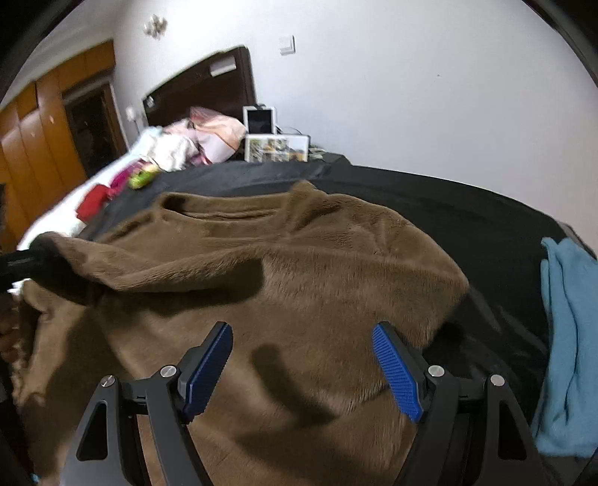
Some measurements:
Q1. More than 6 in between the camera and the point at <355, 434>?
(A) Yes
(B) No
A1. (B)

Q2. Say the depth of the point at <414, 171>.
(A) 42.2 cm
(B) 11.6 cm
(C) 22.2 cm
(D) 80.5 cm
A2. (D)

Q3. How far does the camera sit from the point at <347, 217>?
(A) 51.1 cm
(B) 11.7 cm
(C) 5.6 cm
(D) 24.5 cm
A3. (D)

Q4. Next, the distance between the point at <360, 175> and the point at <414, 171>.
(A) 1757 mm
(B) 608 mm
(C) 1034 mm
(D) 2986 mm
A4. (B)

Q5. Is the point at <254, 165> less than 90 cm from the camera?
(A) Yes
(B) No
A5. (A)

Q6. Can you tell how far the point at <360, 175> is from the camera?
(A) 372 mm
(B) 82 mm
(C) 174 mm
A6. (A)

